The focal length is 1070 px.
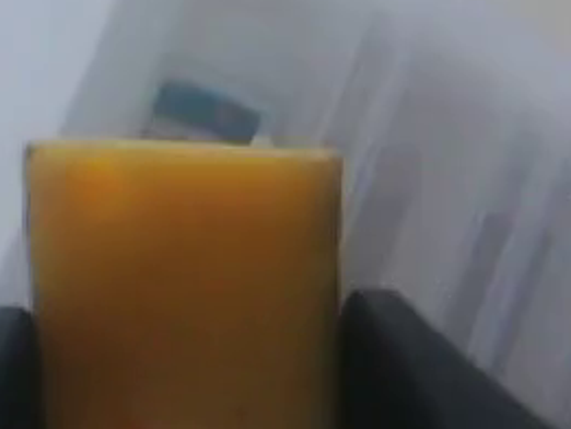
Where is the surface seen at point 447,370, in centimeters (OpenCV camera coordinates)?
(1.4, 1.4, 10.1)

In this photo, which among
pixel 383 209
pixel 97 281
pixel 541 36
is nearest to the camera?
pixel 97 281

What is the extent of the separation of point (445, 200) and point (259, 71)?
0.085 meters

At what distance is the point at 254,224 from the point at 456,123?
0.251 m

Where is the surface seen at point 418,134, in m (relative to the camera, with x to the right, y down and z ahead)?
(0.042, -0.026, 0.349)

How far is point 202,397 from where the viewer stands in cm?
11.5

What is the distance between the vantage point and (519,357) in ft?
1.287

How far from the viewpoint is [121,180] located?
113 mm

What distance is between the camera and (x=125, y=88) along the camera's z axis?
27.6 centimetres

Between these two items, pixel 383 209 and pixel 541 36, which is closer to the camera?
pixel 383 209

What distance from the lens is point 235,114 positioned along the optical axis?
0.308 m

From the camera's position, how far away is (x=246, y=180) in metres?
0.114

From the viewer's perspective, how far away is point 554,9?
0.490 metres

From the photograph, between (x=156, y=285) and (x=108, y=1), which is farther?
(x=108, y=1)

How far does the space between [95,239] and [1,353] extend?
16 mm

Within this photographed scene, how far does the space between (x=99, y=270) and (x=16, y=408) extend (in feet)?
0.054

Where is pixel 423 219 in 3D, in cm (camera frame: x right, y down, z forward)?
(4.4, 0.1, 35.7)

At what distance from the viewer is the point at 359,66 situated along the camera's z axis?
1.085 feet

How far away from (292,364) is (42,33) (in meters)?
0.207

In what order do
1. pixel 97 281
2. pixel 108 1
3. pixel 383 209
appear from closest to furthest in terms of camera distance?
pixel 97 281 → pixel 108 1 → pixel 383 209

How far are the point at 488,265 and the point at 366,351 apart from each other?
0.276 m

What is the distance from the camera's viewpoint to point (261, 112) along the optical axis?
0.313 meters
